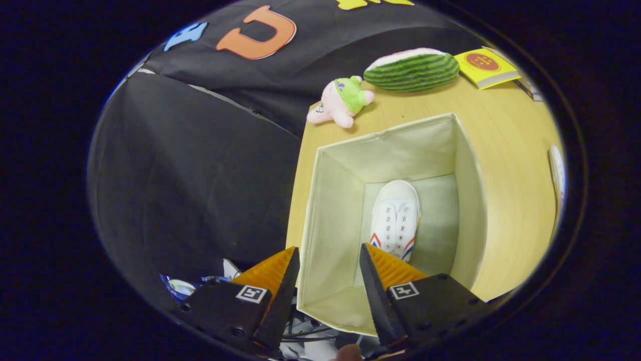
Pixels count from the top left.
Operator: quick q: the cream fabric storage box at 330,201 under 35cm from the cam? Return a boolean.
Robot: True
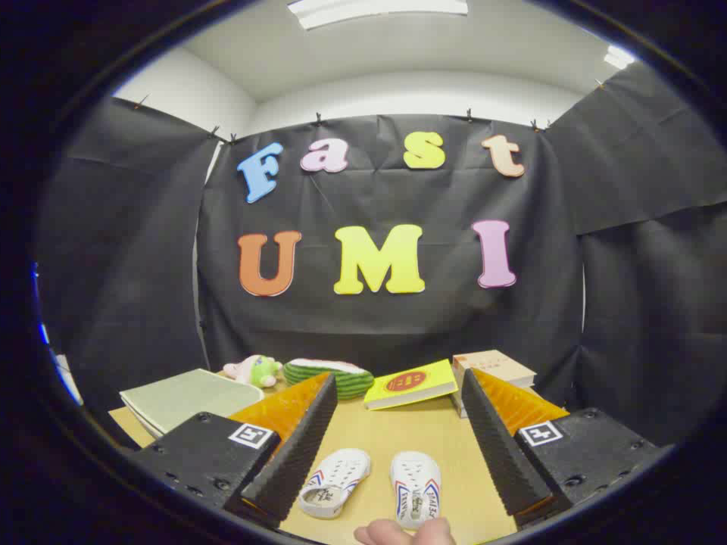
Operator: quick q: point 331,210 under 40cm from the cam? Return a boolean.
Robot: False
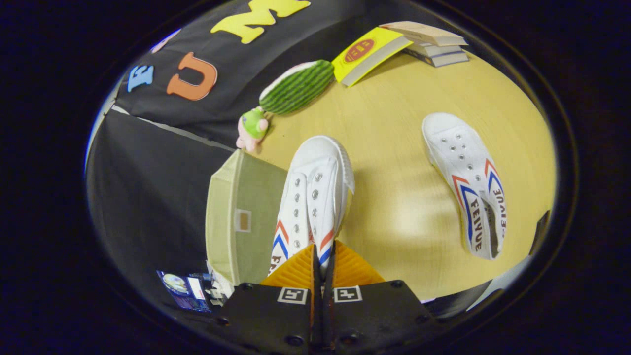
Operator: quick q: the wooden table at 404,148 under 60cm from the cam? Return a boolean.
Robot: True
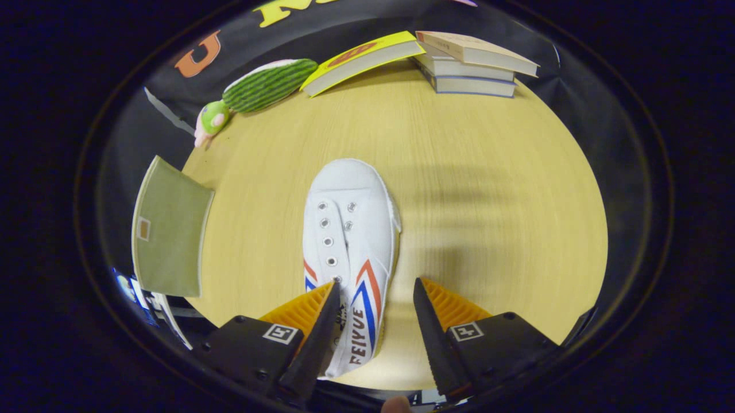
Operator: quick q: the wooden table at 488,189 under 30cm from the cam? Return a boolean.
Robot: True
